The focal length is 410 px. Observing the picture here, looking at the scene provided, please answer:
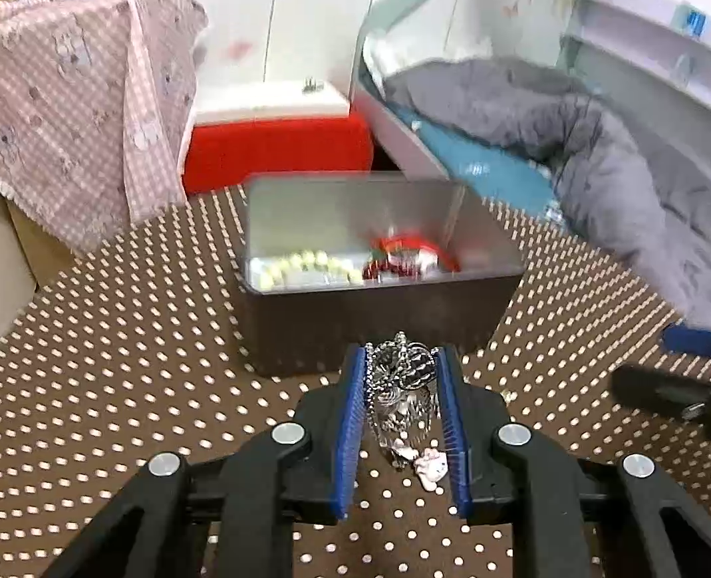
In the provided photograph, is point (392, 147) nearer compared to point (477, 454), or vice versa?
point (477, 454)

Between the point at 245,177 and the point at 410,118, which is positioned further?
the point at 245,177

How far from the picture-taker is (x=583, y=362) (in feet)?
0.801

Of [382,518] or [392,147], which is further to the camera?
[392,147]

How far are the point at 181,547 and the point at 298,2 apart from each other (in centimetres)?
166.1

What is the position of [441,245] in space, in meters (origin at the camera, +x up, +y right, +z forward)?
(0.031, 0.062, 0.295)

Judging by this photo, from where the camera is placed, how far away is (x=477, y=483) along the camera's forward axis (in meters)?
0.067

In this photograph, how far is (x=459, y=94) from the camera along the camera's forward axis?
1226 millimetres

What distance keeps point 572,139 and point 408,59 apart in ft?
2.586

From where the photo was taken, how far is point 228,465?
0.070m

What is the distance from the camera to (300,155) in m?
1.384

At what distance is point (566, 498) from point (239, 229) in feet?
0.932

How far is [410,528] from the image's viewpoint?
166mm

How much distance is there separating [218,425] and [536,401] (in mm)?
179

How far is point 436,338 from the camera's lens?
8.80 inches

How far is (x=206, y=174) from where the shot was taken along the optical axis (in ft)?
4.271

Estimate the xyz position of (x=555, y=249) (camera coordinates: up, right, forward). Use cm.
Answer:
(3.3, 17.7, 33.4)
